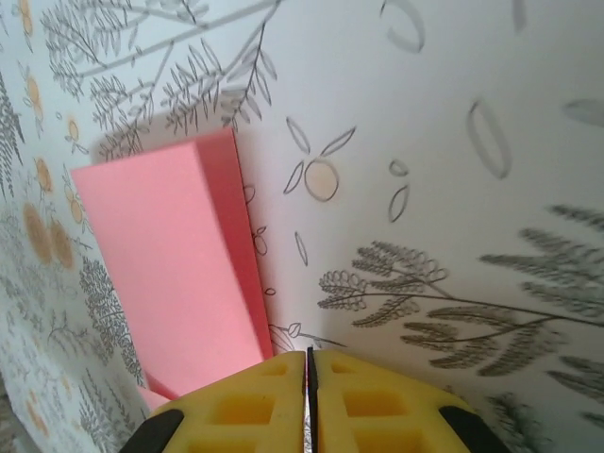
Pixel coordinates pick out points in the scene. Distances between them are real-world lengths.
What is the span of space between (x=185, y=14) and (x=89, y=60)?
0.062 meters

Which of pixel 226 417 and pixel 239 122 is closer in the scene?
pixel 226 417

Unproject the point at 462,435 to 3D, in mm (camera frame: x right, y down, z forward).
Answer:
(24, 31, 54)

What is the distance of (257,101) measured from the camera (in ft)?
0.290

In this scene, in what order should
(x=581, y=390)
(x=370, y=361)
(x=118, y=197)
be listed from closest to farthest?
(x=581, y=390) < (x=370, y=361) < (x=118, y=197)

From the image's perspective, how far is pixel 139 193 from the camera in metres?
0.112

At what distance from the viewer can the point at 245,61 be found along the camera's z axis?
8.7cm

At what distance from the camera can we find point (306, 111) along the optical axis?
0.263ft

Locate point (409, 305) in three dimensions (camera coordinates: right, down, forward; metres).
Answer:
(0.022, 0.016, 0.076)

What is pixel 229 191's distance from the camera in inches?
3.77

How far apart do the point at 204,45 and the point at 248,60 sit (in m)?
0.017

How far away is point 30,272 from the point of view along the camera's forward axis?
10.62 inches

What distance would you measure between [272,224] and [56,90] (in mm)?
133

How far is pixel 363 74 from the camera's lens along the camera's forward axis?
0.229 feet

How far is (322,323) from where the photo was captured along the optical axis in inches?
3.68

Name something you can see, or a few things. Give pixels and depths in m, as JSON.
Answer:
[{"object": "paper", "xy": [170, 264], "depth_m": 0.115}]

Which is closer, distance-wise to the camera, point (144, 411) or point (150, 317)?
point (150, 317)

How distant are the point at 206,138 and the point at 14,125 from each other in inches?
7.31
